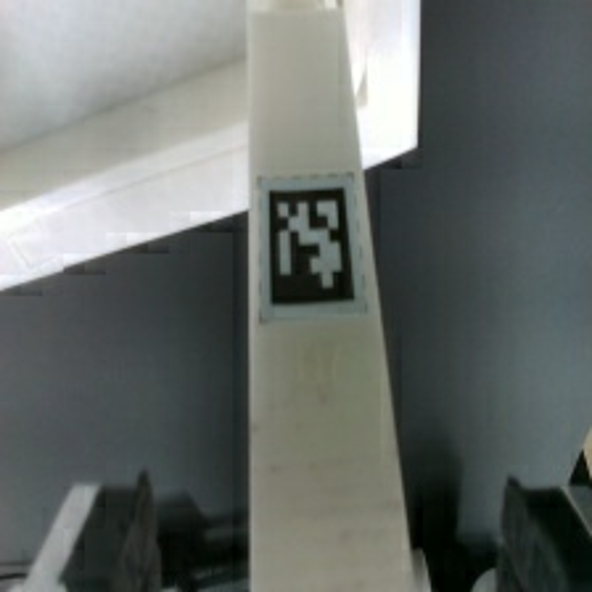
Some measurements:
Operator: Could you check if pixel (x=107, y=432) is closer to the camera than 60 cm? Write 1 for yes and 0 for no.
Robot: 1
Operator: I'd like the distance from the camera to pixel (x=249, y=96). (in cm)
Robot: 12.3 cm.
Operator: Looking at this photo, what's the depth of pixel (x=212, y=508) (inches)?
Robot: 16.8 in.
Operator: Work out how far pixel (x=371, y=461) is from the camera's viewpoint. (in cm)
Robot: 8.6 cm.
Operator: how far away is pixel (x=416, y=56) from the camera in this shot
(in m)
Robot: 0.164 m.
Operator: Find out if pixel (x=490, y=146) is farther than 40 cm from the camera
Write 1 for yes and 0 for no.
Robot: 0
